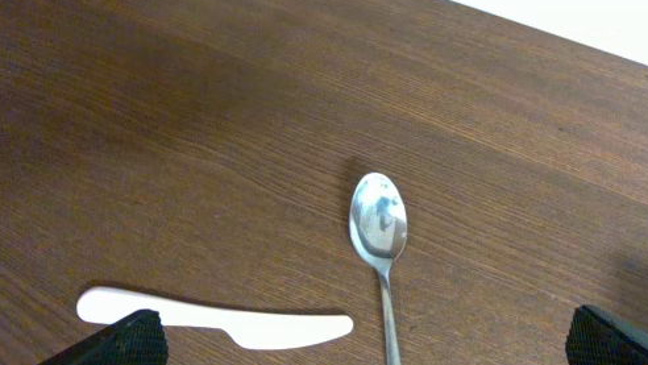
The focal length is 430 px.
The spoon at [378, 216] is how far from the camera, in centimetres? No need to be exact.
As far as I can tell, the spoon at [378, 216] is 30 centimetres from the camera.
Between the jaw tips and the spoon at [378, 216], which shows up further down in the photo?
The jaw tips are further down in the photo.
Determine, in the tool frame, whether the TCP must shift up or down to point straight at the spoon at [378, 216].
In the gripper's own frame, pointing straight at the spoon at [378, 216] requires the gripper to move down.
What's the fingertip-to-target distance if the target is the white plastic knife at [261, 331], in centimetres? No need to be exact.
The white plastic knife at [261, 331] is located 20 centimetres from the end effector's fingertips.
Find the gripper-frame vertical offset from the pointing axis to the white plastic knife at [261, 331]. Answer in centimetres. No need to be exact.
For the arm to point straight at the white plastic knife at [261, 331], its up/down shift in the gripper's frame is 14 centimetres down.
